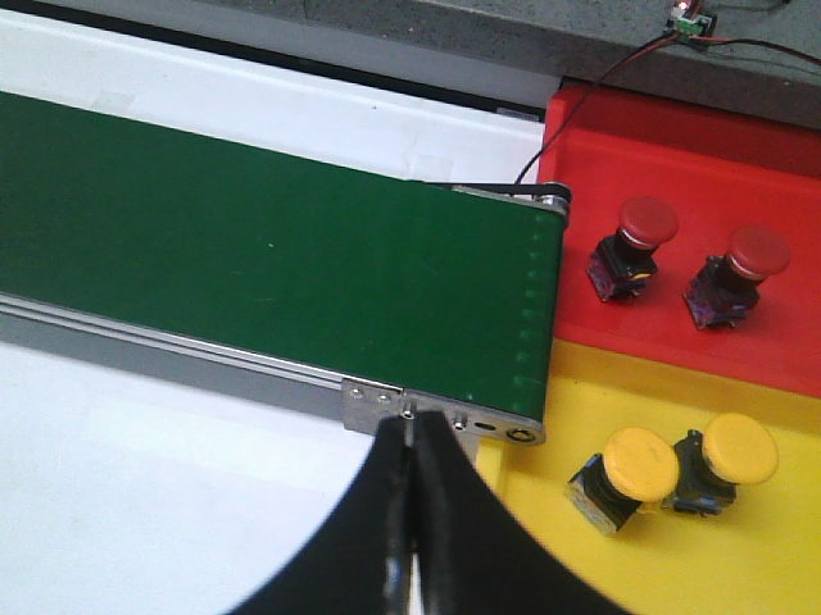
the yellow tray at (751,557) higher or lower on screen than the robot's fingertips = Lower.
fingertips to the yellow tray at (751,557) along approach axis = 20 cm.
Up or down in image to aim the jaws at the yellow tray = Down.
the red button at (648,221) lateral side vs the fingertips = Right.
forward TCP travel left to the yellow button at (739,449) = 18 cm.
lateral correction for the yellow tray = Right.
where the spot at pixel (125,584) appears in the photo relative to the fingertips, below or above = Below.
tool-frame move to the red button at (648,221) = Right: 15 cm / down: 3 cm / forward: 30 cm.
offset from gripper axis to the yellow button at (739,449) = Right: 17 cm / down: 12 cm.
